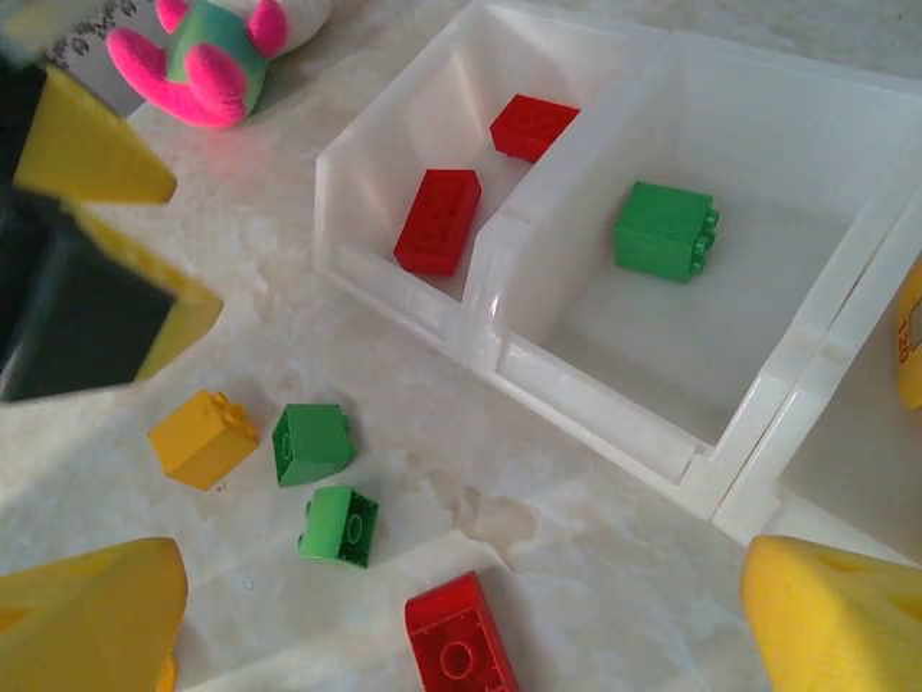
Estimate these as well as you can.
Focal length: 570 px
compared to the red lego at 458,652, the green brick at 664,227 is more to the right in this shot.
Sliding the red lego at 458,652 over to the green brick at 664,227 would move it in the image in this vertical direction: up.
